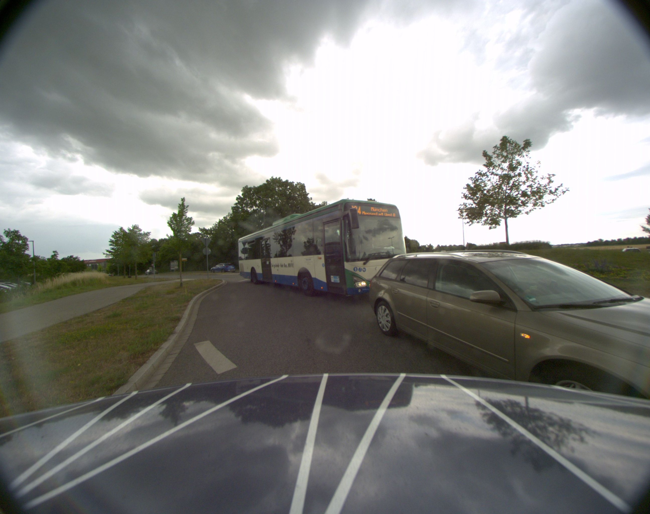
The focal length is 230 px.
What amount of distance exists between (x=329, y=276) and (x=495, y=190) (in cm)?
1497

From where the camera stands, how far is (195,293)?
11.3 metres

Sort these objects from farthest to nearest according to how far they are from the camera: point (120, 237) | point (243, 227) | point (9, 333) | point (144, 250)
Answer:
point (243, 227) → point (120, 237) → point (144, 250) → point (9, 333)

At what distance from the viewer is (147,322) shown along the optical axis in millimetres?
5994

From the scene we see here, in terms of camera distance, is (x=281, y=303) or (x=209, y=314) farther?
(x=281, y=303)

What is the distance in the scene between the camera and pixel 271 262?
10579 mm

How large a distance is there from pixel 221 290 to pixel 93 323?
661 cm

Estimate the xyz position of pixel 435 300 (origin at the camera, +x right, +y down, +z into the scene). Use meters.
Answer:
(1.48, 0.55, 3.08)

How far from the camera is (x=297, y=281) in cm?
869

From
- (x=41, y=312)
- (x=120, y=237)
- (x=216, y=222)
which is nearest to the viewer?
(x=41, y=312)

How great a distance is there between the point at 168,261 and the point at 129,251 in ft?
174

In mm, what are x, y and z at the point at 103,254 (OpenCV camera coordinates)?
(-27534, -580, 28197)

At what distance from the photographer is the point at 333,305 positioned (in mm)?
7224

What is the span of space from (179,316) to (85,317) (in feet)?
10.3

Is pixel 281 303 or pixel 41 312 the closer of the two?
pixel 281 303

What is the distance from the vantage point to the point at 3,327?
6391mm

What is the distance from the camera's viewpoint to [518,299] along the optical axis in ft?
10.4

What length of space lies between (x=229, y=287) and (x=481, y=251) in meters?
16.6

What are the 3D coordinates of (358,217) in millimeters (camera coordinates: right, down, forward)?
(922, -1192, 6471)

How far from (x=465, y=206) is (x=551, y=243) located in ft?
18.8

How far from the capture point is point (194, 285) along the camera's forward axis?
1534 cm

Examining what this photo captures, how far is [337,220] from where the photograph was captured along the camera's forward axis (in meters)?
6.43

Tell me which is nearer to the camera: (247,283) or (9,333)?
(9,333)
